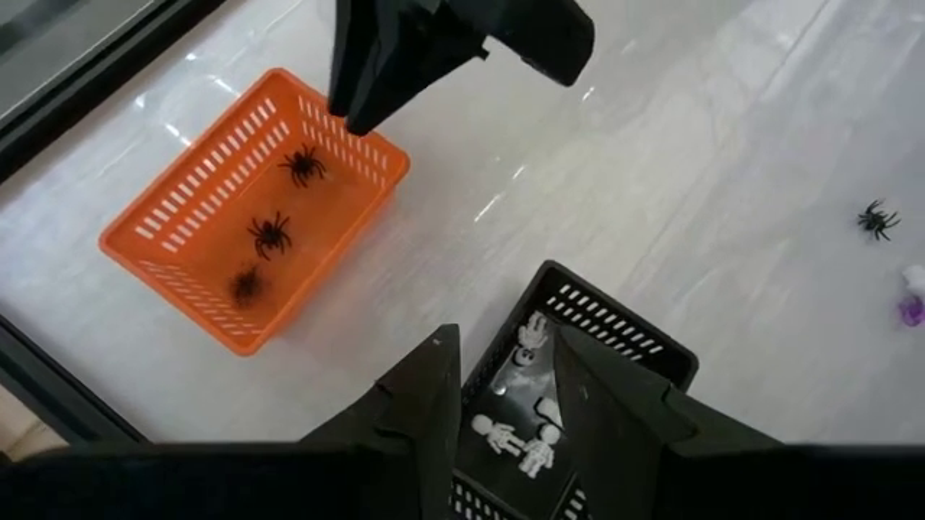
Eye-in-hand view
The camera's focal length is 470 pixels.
Does the direction the gripper faces take it within 4 centimeters of the black slotted basket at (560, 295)? Reply YES or NO. Answer: NO
gripper to the black spider at (875, 221): go left or go right? Answer: Right
Along the approach axis only, how far from the fingertips to the orange tray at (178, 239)? Answer: 19.5 centimeters
fingertips to the black slotted basket, forward component along the gripper's axis only? Answer: 18.3 centimeters
Left or right of the gripper: the orange tray? Answer: Left
